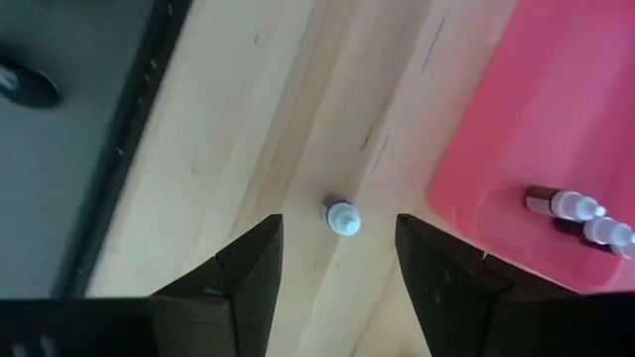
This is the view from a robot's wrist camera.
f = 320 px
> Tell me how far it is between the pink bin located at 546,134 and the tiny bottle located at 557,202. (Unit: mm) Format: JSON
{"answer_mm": 54}
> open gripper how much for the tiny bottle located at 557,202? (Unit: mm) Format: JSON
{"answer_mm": 18}
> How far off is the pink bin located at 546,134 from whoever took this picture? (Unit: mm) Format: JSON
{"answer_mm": 228}
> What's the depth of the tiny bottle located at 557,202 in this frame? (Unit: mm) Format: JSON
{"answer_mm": 203}
